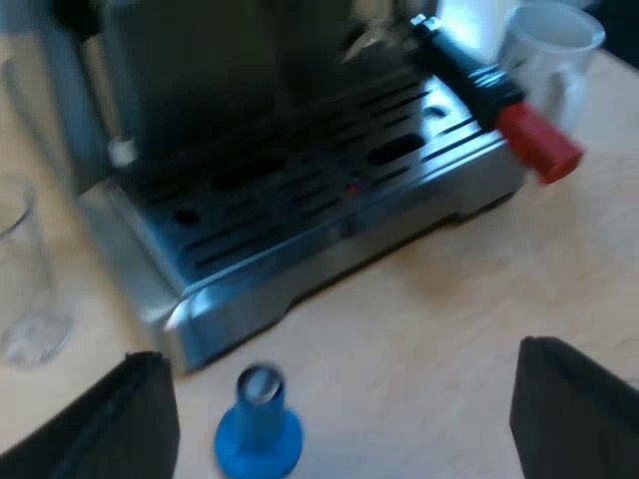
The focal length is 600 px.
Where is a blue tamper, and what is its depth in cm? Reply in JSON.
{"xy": [258, 424], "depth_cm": 31.1}
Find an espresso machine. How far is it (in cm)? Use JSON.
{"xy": [250, 150], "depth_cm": 44.3}
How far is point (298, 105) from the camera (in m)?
0.47
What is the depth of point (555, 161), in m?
0.30
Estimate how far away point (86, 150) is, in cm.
39.0
